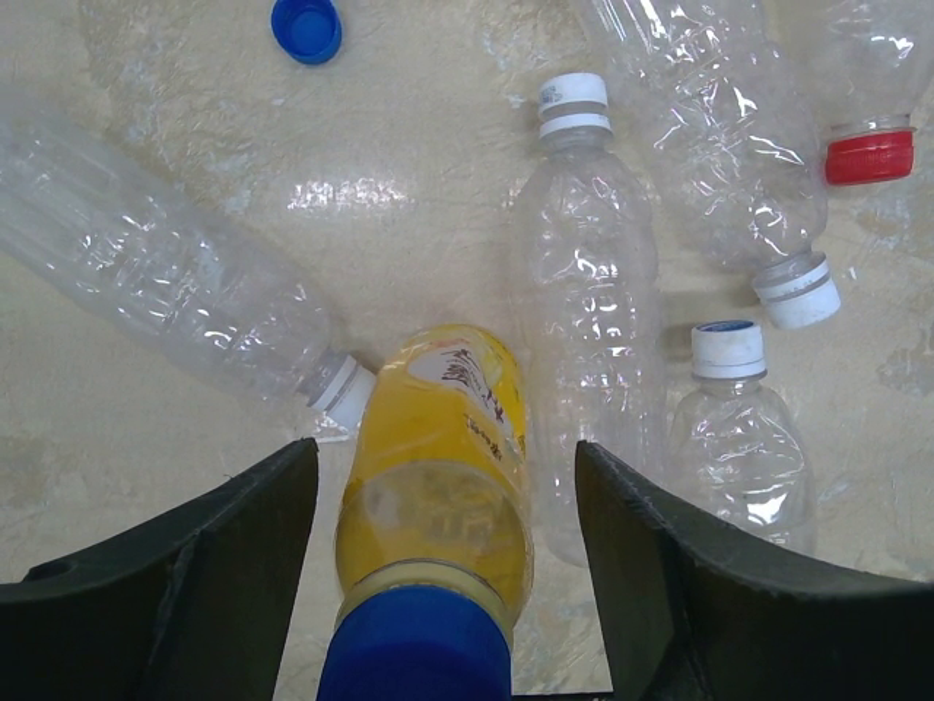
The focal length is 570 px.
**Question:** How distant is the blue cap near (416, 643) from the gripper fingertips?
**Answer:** 7.0 centimeters

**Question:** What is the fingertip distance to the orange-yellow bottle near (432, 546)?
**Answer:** 4.6 centimeters

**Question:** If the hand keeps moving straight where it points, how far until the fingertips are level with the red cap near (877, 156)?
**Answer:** 13.8 centimeters

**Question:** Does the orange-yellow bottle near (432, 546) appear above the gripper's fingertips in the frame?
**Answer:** no

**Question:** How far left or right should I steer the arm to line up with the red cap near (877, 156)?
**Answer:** 17.8 centimeters right

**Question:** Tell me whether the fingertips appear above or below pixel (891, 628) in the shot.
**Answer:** above

